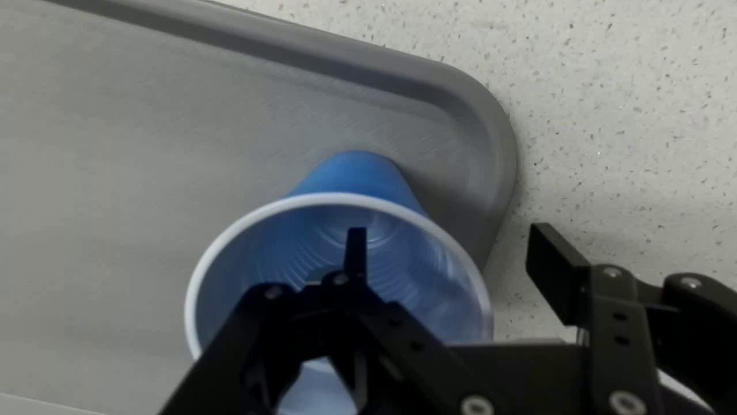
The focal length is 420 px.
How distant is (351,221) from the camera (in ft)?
0.780

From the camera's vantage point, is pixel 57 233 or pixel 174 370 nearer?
pixel 57 233

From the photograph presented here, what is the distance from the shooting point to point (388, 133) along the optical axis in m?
0.226

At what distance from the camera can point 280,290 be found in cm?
11.4

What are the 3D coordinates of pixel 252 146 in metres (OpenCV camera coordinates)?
(-0.066, -0.031, 0.230)

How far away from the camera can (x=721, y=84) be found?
0.710 feet

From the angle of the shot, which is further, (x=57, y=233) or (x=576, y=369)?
(x=57, y=233)

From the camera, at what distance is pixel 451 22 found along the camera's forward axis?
0.209 meters

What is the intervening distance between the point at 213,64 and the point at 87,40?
0.064 meters

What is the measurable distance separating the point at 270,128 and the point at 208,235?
7.6 centimetres

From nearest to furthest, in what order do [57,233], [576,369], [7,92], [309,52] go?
[576,369] < [309,52] < [7,92] < [57,233]

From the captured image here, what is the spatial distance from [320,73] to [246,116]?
4.6 cm

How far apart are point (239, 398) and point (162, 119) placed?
19.0 cm

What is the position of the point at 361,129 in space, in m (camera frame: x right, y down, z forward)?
(-0.006, -0.039, 0.226)

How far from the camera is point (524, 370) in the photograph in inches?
3.40

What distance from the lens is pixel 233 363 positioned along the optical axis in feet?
0.288

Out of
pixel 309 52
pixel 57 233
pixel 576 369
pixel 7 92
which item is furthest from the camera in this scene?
pixel 57 233

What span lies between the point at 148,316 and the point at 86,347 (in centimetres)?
5.3

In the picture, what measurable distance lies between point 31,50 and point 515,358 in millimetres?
265

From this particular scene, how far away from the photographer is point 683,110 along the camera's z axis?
221 mm

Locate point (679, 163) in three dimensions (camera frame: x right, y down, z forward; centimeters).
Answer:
(16.9, -2.1, 23.1)

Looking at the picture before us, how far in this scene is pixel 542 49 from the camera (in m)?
0.213
